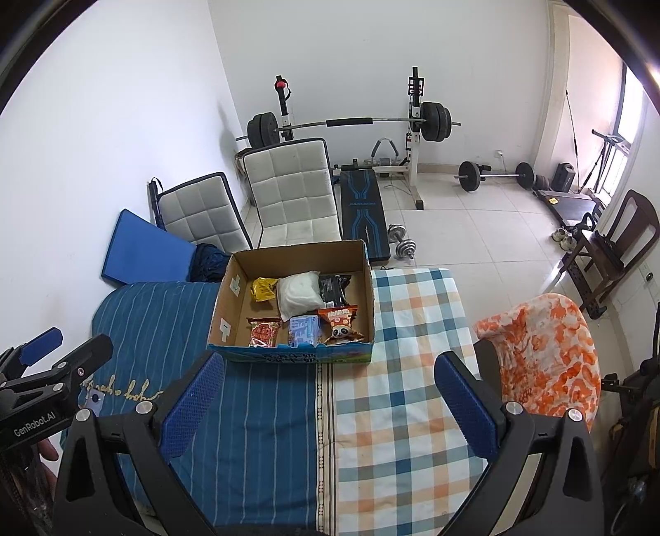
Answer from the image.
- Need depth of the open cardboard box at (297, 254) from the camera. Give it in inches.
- 23.7 in
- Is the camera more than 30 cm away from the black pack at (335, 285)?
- Yes
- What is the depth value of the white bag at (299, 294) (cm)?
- 56.4 cm
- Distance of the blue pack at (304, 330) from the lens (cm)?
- 52.4 cm
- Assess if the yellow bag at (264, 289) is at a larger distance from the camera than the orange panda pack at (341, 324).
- Yes
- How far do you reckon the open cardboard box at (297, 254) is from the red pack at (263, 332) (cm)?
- 20.1 cm
